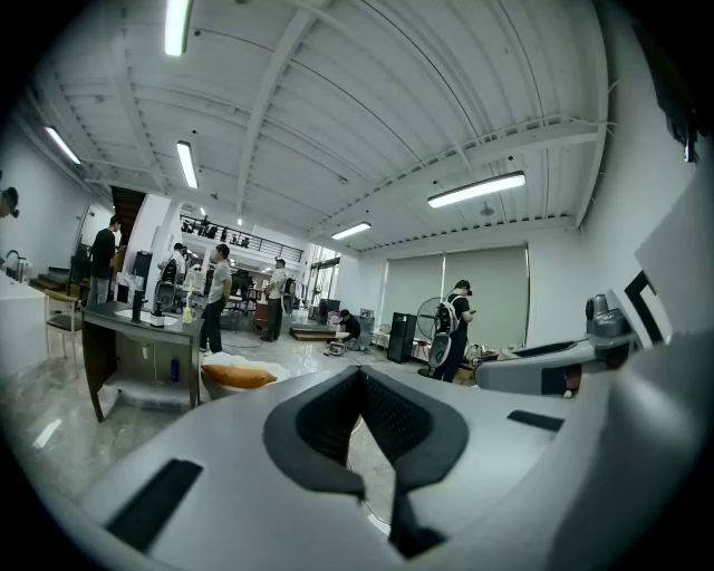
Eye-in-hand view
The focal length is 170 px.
If you stretched a string from the spot at (330,131) straight to the spot at (359,280), how long would it be in m? Tell me briefly.

The distance from the spot at (330,131) to the spot at (359,280) is 4.28 m.

Give the depth of the spot at (359,280) relative to the camera. (Unit: m) Tell me briefly.

The spot at (359,280) sits 5.42 m from the camera.

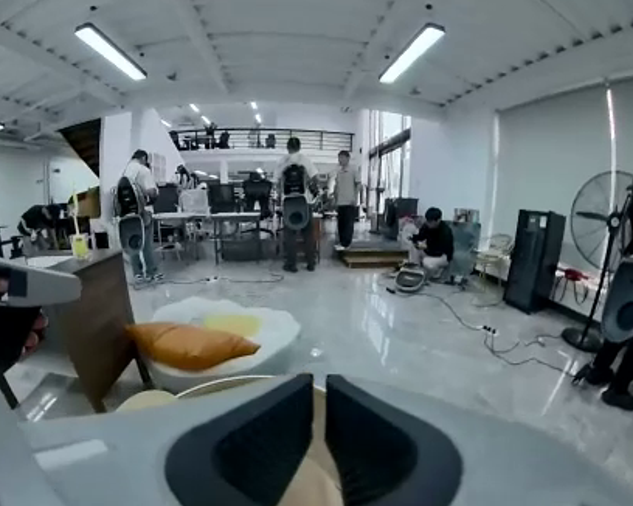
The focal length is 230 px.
If you stretched a string from the spot at (506,376) straight to the spot at (338,117), how long would it be in m? Tell me briefly.

The distance from the spot at (506,376) to the spot at (338,117) is 7.33 m.

Give the depth of the spot at (472,174) relative to the camera. (Unit: m) Tell me briefly.

The spot at (472,174) sits 3.22 m from the camera.

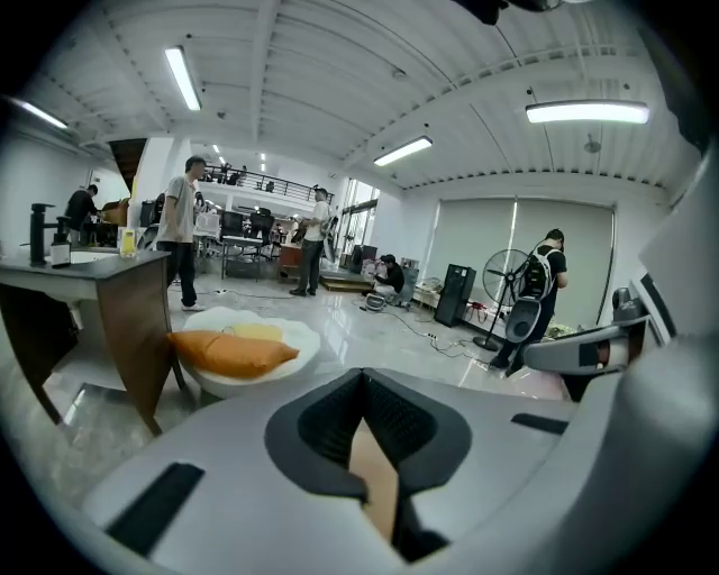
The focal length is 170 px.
If you stretched a string from the spot at (387,352) straight to the spot at (449,157), how long would it be in m? Tell me briefly.

The distance from the spot at (387,352) to the spot at (449,157) is 3.20 m.

Give the depth of the spot at (492,347) relative to the camera. (Unit: m) Tell me briefly.

The spot at (492,347) sits 1.96 m from the camera.

